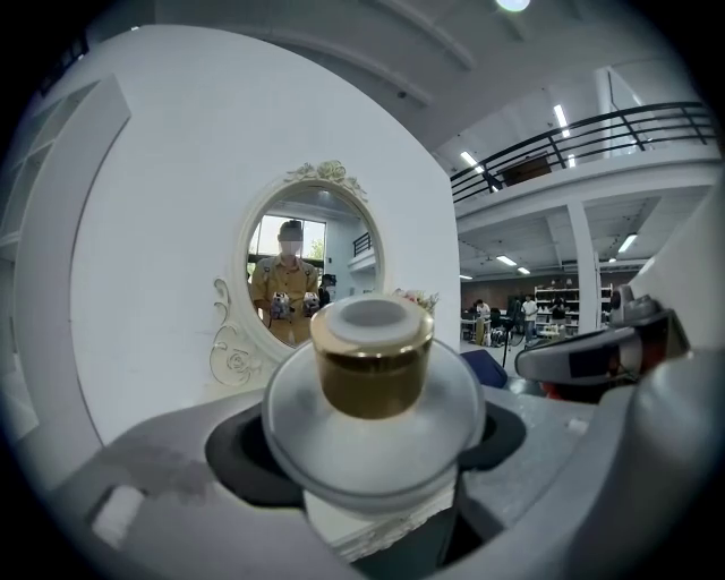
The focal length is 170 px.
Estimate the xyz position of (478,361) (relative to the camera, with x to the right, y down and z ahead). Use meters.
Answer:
(0.670, 0.413, 0.861)

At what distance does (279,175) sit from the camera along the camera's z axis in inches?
17.76

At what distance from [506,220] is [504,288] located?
4129 millimetres

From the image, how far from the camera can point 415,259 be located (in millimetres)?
744

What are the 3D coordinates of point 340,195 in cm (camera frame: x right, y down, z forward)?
(-8.9, -35.4, 57.3)

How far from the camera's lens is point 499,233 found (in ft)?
9.194

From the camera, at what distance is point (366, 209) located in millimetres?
598

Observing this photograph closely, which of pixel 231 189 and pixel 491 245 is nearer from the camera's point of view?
pixel 231 189

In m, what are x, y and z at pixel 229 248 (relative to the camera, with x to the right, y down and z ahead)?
(-0.373, -0.120, 0.393)

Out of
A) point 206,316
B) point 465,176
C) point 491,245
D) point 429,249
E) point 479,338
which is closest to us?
point 206,316

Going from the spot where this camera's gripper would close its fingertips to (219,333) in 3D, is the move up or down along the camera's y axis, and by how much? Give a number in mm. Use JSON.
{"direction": "down", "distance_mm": 60}

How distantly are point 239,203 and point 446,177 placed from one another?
1.285 metres

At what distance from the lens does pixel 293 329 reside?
1.640 ft

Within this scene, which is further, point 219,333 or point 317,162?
point 317,162

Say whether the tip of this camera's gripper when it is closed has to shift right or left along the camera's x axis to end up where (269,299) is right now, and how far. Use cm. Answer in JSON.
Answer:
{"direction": "left", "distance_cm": 28.9}

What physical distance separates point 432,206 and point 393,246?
448 millimetres

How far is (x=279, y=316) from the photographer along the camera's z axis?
47.9cm

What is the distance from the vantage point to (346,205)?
0.593 metres

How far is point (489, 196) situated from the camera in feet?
6.950

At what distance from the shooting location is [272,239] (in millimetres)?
473

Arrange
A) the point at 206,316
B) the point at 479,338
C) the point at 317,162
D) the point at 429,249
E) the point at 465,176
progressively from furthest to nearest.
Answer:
the point at 479,338 > the point at 465,176 > the point at 429,249 > the point at 317,162 > the point at 206,316

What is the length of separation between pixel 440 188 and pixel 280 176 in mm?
951

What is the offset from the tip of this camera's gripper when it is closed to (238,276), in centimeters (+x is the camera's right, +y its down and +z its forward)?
(-35.4, -9.5, 29.7)

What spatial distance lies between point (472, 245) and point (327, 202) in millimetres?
4073

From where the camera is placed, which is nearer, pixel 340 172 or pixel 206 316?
pixel 206 316

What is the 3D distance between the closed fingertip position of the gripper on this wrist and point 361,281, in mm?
517

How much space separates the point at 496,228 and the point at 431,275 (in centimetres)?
279.2
